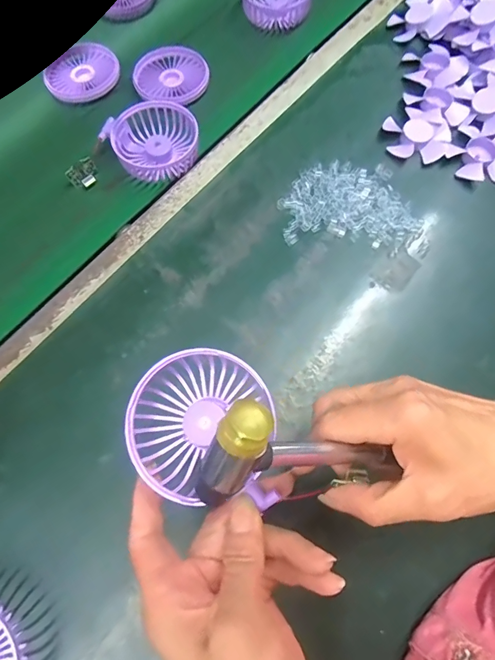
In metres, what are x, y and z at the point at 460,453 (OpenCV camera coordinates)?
(0.105, 0.061, 0.201)

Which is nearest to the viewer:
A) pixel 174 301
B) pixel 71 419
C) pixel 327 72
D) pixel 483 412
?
pixel 483 412

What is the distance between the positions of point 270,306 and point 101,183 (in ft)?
0.766

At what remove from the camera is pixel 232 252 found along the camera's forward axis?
0.393 metres

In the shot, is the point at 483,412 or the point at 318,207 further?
the point at 318,207

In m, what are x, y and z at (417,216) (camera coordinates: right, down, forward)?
(0.167, -0.112, 0.401)

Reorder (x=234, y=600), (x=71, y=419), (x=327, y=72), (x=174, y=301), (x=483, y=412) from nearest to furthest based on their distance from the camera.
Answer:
(x=234, y=600) → (x=483, y=412) → (x=71, y=419) → (x=174, y=301) → (x=327, y=72)

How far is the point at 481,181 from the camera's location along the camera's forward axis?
1.361 ft

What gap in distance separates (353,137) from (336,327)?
8.83 inches

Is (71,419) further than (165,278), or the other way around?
(165,278)

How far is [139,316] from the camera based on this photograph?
37.0 centimetres

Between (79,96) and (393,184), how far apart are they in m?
0.375

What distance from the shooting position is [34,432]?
33.4 centimetres

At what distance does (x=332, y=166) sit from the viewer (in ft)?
1.382

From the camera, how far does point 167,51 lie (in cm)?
48.8

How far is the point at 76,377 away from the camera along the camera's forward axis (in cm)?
35.0

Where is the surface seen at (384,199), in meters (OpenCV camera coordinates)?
(0.137, -0.131, 0.407)

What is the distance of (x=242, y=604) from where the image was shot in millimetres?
189

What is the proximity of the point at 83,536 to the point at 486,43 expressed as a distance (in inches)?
24.73

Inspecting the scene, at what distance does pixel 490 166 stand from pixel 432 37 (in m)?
0.187

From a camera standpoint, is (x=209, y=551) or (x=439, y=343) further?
(x=439, y=343)

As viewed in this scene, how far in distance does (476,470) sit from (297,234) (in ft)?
0.863

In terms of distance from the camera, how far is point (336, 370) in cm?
35.3
